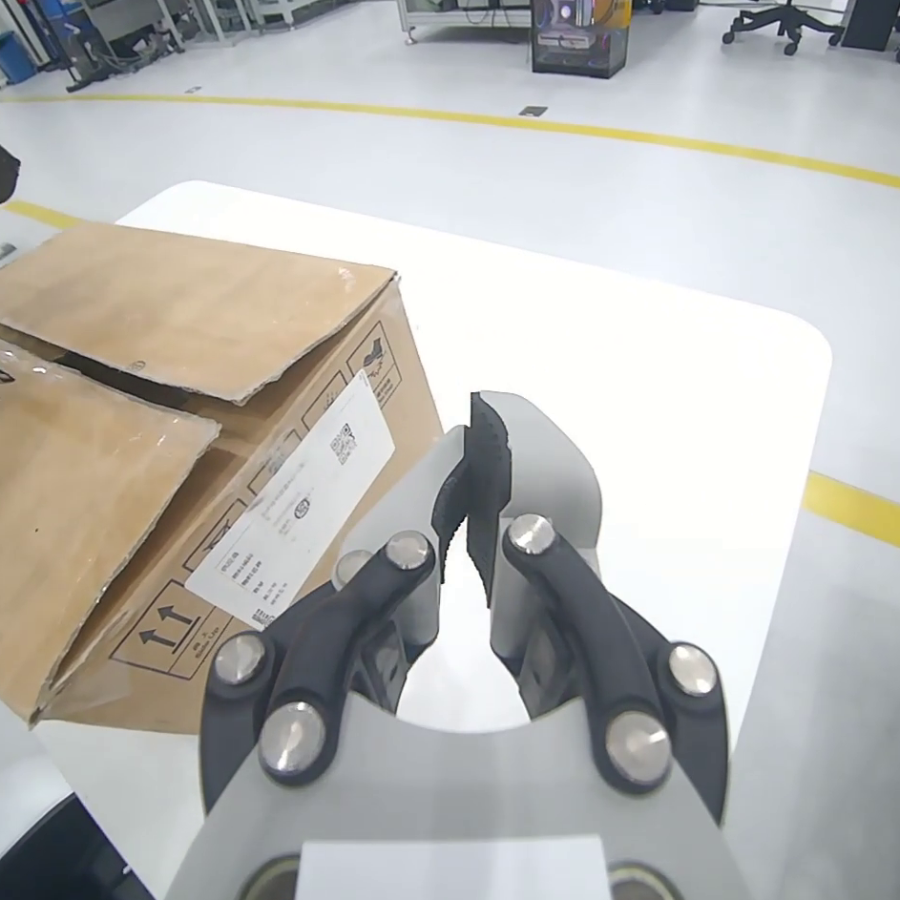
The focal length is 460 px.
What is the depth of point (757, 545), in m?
0.305
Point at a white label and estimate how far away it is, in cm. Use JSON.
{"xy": [291, 505], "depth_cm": 21.1}
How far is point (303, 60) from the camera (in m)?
3.149
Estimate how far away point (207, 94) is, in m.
3.012
